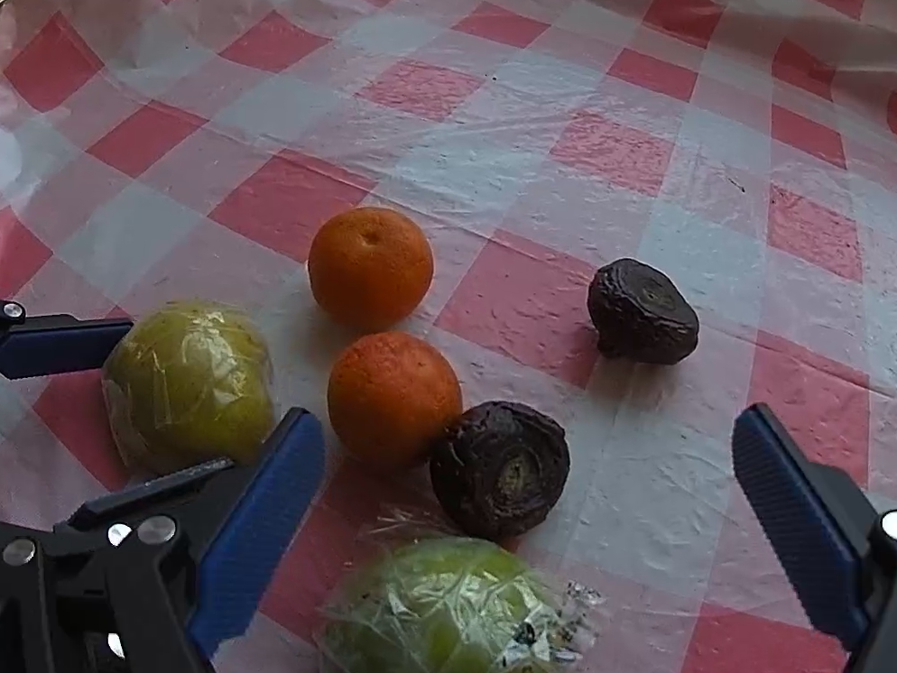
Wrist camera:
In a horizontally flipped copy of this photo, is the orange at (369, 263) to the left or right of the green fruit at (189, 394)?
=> left
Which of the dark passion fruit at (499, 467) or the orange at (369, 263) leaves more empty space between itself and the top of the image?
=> the dark passion fruit
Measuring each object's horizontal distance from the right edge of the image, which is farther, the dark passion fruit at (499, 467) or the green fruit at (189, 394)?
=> the green fruit
